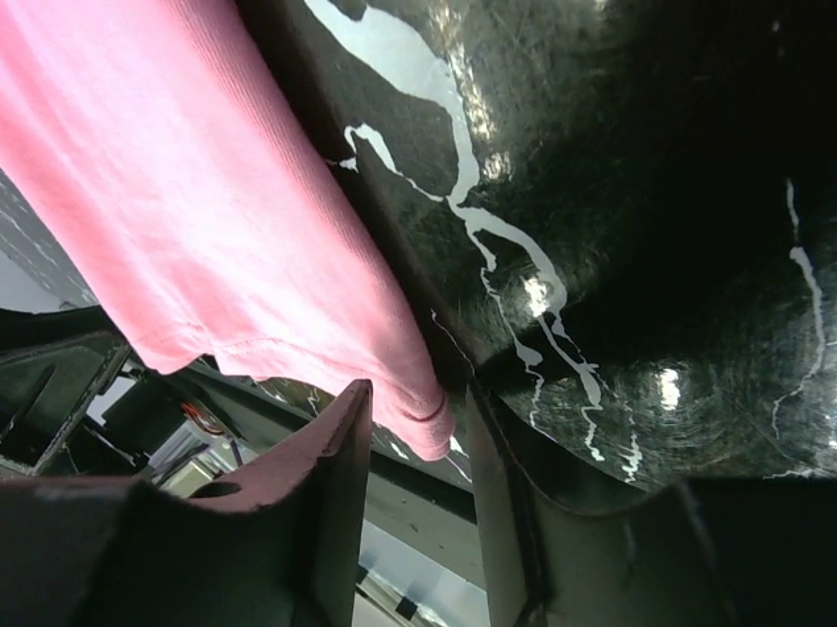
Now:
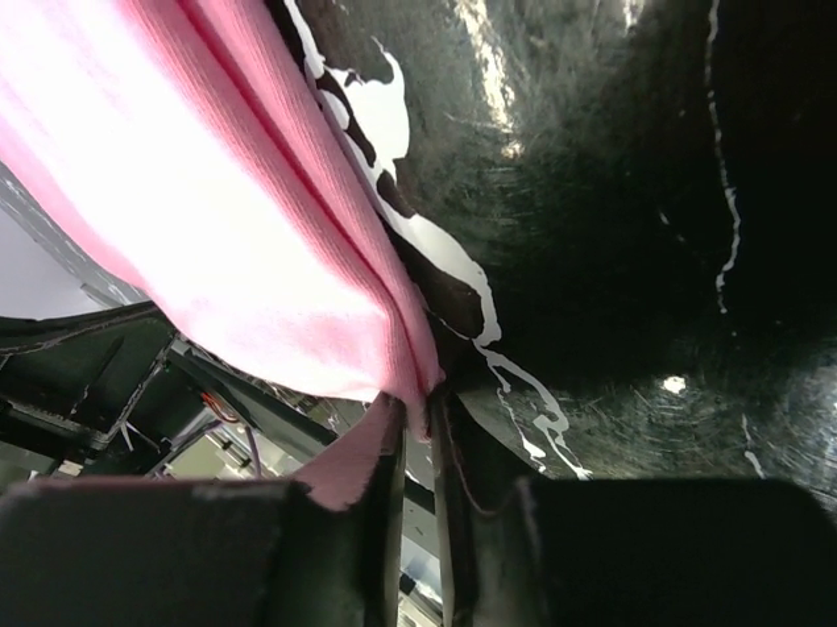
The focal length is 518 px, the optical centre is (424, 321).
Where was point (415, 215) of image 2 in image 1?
[367, 8]
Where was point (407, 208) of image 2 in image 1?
[357, 1]
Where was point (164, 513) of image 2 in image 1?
on the gripper
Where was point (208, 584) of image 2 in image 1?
on the gripper
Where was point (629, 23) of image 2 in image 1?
out of view
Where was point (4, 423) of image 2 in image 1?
out of view
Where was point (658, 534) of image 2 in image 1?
on the gripper
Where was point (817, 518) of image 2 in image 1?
on the gripper
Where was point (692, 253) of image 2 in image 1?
moved
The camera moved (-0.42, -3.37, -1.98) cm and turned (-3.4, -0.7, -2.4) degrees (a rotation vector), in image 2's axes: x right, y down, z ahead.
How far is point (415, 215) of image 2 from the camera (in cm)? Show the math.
Same point in image 1: (367, 8)
Lens distortion: small
With the camera's turn undone = (367, 8) rotated by (3.4, 0.7, 2.4) degrees = (386, -37)
Shift in y = -37 - 215 = -252 px
Pixels from centre = -37 - 321 = -358 px
Depth = (focal length * move down - pixels from centre * move ahead) / shift = (518 * (-3.37) - (-358) * (-1.98)) / (-252) = (-1745.66 - 708.84) / (-252) = -2454.5 / (-252) = 9.7 cm
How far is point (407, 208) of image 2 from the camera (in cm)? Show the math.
Same point in image 1: (357, 1)
Lens distortion: small
With the camera's turn undone = (357, 1) rotated by (3.4, 0.7, 2.4) degrees = (376, -45)
Shift in y = -45 - 208 = -253 px
Pixels from centre = -45 - 321 = -366 px
Depth = (focal length * move down - pixels from centre * move ahead) / shift = (518 * (-3.37) - (-366) * (-1.98)) / (-253) = (-1745.66 - 724.68) / (-253) = -2470.34 / (-253) = 9.8 cm
